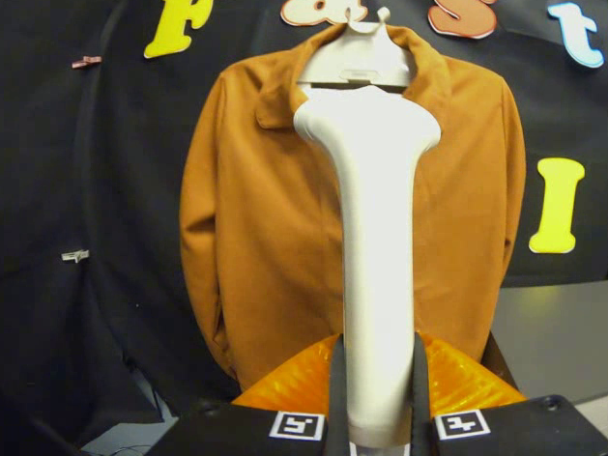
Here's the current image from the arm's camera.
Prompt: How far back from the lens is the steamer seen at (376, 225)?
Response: 12.1 centimeters.

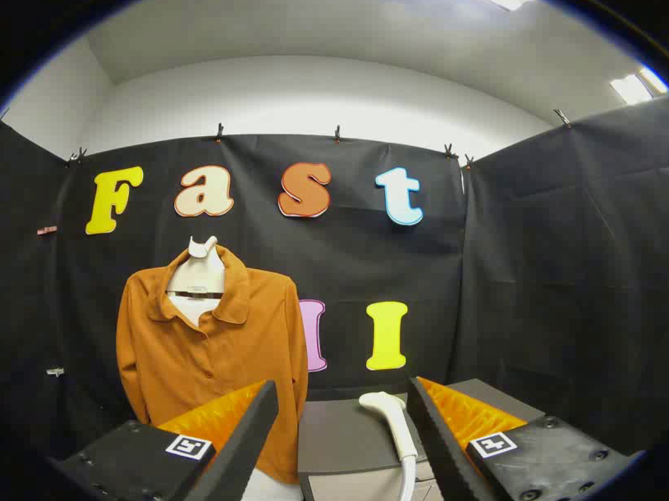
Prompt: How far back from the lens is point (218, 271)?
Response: 53.5 centimeters.

